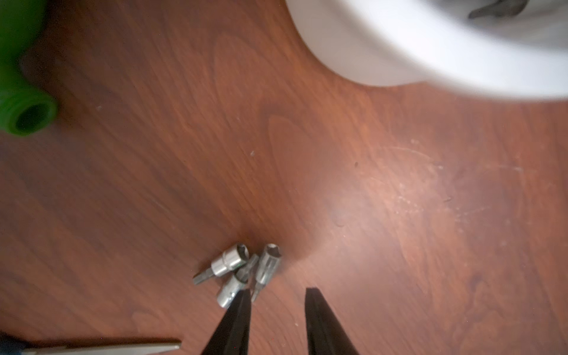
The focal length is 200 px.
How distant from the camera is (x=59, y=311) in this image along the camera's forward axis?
126mm

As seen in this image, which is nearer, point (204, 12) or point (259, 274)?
point (204, 12)

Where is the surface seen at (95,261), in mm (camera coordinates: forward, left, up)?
(116, 108, -43)

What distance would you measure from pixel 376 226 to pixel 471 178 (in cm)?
5.2

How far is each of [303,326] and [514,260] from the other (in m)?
0.129

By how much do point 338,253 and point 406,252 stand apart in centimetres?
3.9

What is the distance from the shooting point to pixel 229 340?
0.208ft

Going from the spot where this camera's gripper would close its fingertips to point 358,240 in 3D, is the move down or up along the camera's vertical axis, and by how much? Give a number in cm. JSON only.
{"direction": "up", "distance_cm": 2.0}

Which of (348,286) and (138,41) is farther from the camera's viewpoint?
(348,286)

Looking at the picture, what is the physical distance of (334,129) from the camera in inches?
3.77

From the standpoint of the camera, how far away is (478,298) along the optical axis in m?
0.122

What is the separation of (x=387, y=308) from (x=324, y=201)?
0.263 feet

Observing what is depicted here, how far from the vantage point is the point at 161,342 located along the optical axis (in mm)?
132

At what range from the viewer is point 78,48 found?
0.087m

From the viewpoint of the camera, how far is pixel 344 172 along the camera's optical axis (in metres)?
0.101

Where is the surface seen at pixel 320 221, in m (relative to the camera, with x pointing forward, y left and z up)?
(0.108, -0.022, -0.020)

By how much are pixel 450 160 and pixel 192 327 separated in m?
0.175

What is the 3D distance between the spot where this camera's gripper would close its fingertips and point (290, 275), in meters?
0.023

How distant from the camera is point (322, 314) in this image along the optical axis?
74mm

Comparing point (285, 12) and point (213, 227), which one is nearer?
point (285, 12)

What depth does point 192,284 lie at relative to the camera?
0.393ft

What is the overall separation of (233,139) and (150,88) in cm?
4.2

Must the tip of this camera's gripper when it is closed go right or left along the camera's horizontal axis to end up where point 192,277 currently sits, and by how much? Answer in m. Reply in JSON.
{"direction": "left", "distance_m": 0.052}

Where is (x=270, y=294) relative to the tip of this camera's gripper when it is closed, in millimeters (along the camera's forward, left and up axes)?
(26, 6, -13)

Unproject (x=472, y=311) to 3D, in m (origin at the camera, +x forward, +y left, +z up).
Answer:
(0.125, -0.122, -0.076)
